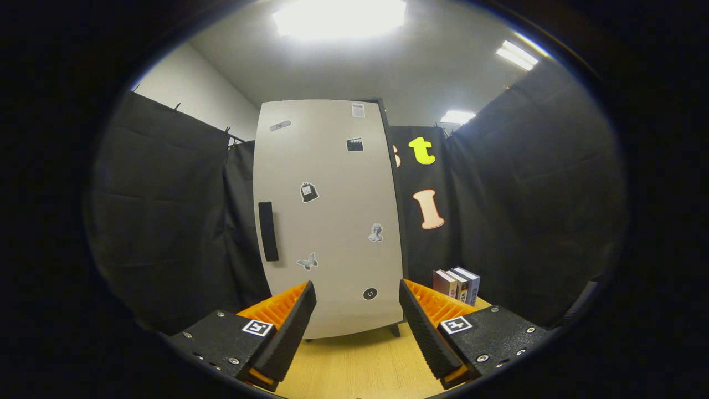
distance from camera to pixel column 467, row 320 = 2 inches.
lens-to-pixel column 431, row 322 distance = 3 inches.
pixel column 426, row 316 z distance from camera = 3 inches.
